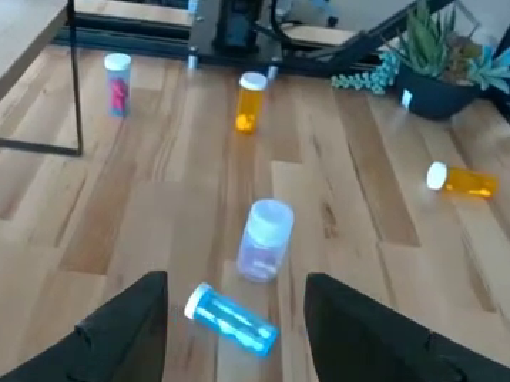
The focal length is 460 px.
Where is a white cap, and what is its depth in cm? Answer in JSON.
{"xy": [254, 81], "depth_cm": 48.3}
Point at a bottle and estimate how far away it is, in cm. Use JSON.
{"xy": [210, 308], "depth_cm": 31.9}
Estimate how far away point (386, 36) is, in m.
0.58
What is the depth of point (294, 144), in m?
0.51
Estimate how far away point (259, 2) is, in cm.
58.4
